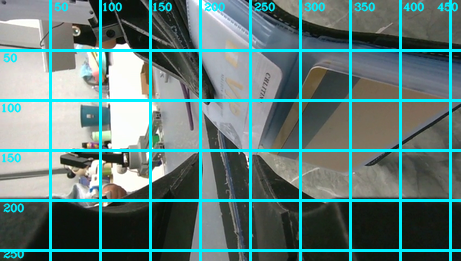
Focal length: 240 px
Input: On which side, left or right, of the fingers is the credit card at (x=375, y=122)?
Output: right
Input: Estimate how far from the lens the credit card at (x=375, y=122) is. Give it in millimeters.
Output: 104
